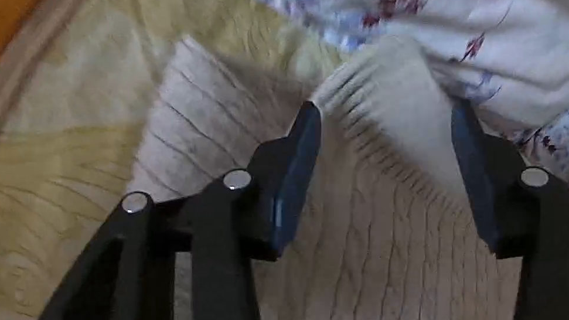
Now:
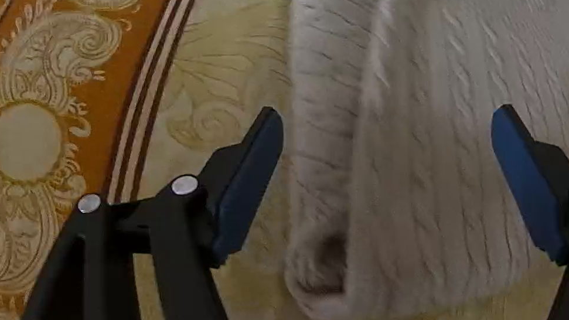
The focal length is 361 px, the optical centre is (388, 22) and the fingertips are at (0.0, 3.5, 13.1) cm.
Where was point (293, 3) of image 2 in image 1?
[146, 138]
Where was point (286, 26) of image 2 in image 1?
[126, 173]
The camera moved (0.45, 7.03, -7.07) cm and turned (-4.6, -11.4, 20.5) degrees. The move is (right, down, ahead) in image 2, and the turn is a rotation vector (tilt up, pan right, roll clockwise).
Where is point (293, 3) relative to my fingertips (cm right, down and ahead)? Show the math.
Same point in image 1: (146, 138)
Lens distortion: too large to triangulate
Depth ~ 18.3 cm
Right of the camera = (x - centre x) * depth / focal length = (293 - 388) * 18.3 / 361 = -4.8 cm
Down from the camera = (y - centre y) * depth / focal length = (3 - 22) * 18.3 / 361 = -1.0 cm
From the fingertips = (right, down, depth) - fingertips = (-4.8, -1.0, 18.3) - (0.0, 3.5, 13.1) = (-4.8, -4.5, 5.2) cm
If I closed now, would that point be between the fingertips? no
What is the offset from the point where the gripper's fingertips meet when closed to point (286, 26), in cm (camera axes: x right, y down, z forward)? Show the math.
Same point in image 1: (126, 173)
Lens distortion: too large to triangulate
Depth ~ 18.6 cm
Right of the camera = (x - centre x) * depth / focal length = (286 - 388) * 18.6 / 361 = -5.3 cm
Down from the camera = (y - centre y) * depth / focal length = (26 - 22) * 18.6 / 361 = 0.2 cm
From the fingertips = (right, down, depth) - fingertips = (-5.3, 0.2, 18.6) - (0.0, 3.5, 13.1) = (-5.3, -3.3, 5.5) cm
If I closed now, would that point be between the fingertips? no
